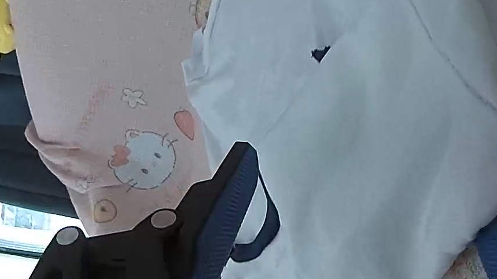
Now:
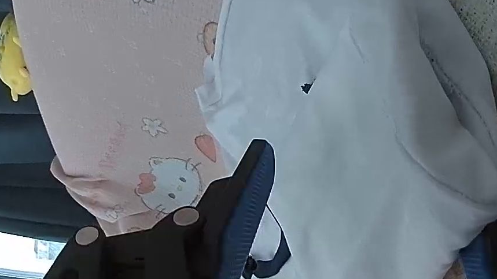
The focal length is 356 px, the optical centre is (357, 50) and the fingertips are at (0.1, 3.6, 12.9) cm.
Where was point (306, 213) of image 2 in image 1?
[307, 182]
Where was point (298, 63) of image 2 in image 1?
[307, 30]
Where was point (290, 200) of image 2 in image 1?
[288, 168]
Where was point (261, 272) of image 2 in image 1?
[239, 256]
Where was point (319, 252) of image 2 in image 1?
[314, 226]
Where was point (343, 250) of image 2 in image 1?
[345, 223]
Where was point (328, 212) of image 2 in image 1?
[334, 180]
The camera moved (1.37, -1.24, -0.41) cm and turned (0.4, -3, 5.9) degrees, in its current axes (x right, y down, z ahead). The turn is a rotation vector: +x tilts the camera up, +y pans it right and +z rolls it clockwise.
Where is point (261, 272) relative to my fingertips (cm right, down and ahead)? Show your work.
Match in image 1: (239, 256)
Lens distortion: too large to triangulate
Estimated depth ≈ 24.3 cm
Right of the camera ≈ -7.9 cm
Down from the camera ≈ 18.4 cm
Offset = (right, down, depth) − fingertips = (-7.9, 18.4, 24.3) − (0.1, 3.6, 12.9) = (-8.0, 14.8, 11.4) cm
Would closing now pinch that exact spot? no
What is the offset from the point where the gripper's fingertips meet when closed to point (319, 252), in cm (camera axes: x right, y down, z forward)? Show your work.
Match in image 1: (314, 226)
Lens distortion: too large to triangulate
Estimated depth ≈ 12.3 cm
Right of the camera ≈ -1.5 cm
Down from the camera ≈ 8.0 cm
Offset = (right, down, depth) − fingertips = (-1.5, 8.0, 12.3) − (0.1, 3.6, 12.9) = (-1.6, 4.4, -0.6) cm
Would closing now pinch that exact spot? no
